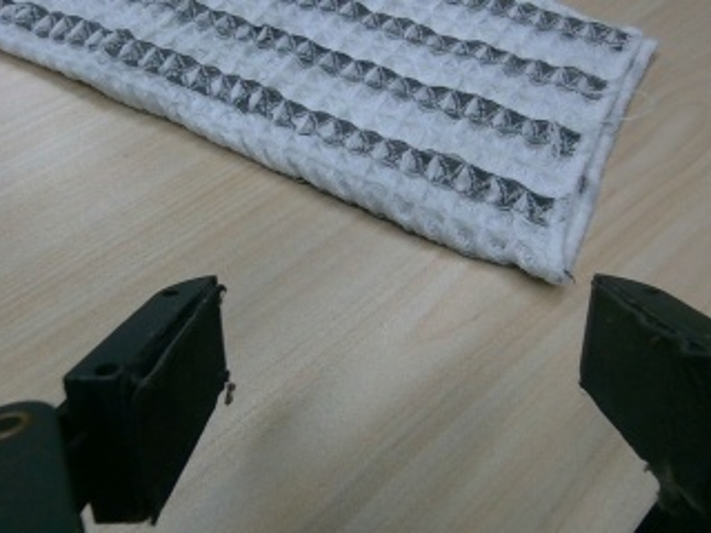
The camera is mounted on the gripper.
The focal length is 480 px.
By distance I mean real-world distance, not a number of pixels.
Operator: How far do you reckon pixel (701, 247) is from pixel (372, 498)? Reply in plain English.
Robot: Between pixel (701, 247) and pixel (372, 498), the distance is 12.6 centimetres.
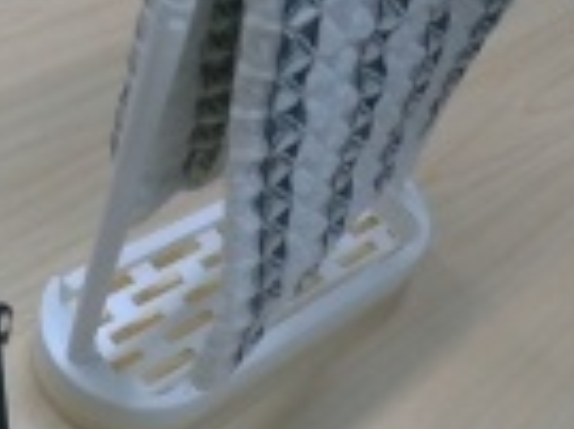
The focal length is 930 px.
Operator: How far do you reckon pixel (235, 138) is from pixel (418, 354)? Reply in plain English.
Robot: Between pixel (235, 138) and pixel (418, 354), the distance is 18.3 centimetres.
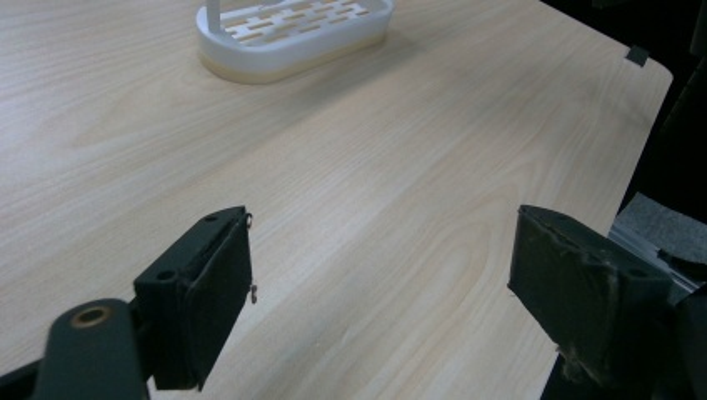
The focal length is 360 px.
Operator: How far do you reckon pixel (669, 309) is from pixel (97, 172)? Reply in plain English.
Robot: Between pixel (669, 309) and pixel (97, 172), the distance is 21.4 centimetres.
